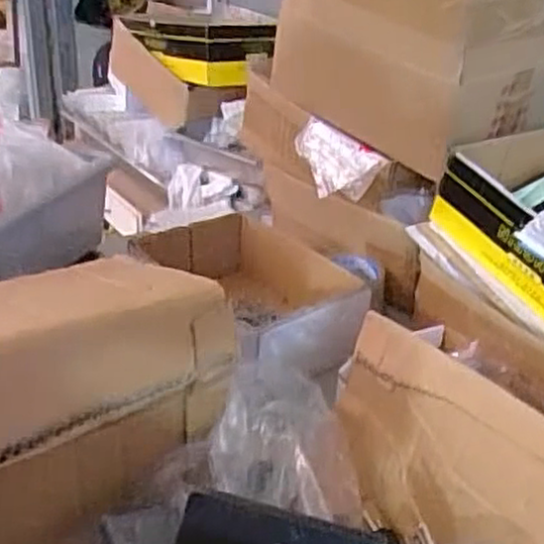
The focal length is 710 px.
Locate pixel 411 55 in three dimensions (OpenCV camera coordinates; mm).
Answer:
(160, -248, 786)

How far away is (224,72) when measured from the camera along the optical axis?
132.4 cm

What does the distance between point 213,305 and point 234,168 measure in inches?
29.90

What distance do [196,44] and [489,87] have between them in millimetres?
692

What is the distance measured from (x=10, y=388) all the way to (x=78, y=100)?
1.312 metres

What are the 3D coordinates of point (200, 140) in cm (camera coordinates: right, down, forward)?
(-12.5, -24.6, 134.2)

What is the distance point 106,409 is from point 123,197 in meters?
1.004

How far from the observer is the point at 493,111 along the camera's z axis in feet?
2.646

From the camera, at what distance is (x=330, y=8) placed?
88.9 cm

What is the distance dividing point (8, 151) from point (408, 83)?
1.497 ft

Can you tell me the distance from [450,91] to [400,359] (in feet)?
1.177

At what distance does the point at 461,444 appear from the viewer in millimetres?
503

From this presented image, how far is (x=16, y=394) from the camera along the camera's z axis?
45.9 centimetres

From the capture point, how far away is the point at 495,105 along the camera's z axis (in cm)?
80.5

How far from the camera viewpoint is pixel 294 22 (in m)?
0.972

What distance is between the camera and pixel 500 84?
2.584 ft

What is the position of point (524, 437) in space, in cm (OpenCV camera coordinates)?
(17.0, 11.0, 46.5)

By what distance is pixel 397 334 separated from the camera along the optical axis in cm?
55.0
